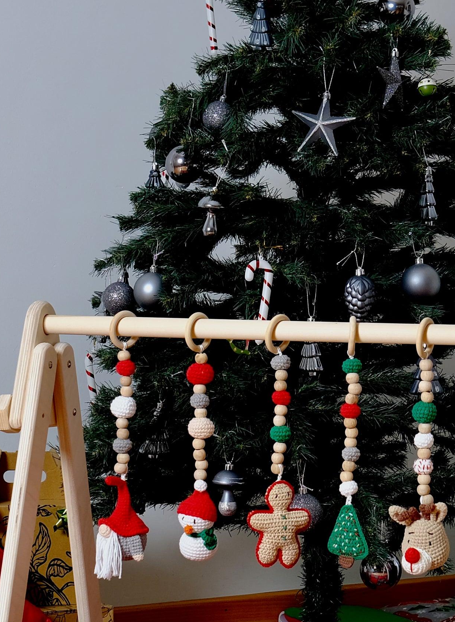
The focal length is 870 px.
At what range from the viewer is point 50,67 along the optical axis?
183 centimetres

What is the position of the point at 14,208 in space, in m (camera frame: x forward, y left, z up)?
(1.80, 0.43, 0.20)

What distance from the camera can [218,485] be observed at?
4.50 ft

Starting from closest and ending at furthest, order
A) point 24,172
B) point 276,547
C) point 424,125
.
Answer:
point 276,547 < point 424,125 < point 24,172

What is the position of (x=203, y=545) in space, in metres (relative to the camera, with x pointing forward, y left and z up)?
(1.09, 0.03, -0.30)

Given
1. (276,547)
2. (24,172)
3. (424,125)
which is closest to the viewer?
(276,547)

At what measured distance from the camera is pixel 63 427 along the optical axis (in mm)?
1147

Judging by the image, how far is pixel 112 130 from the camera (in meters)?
1.87

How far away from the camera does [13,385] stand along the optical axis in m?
1.81

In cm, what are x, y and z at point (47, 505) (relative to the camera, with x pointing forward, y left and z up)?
(150, 31, -34)

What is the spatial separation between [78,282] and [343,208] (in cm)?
70

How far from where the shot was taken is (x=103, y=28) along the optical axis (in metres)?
1.86

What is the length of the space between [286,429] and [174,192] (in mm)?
515

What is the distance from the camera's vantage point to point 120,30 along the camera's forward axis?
6.15 feet

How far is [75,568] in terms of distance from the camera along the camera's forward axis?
1.18m

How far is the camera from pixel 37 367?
109 cm

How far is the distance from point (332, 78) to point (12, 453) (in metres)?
0.83

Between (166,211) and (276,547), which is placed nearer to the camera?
(276,547)

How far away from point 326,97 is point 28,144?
0.72 metres

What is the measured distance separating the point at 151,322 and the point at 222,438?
32 cm

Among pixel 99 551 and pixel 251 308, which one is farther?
pixel 251 308

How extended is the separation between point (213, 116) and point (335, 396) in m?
0.48
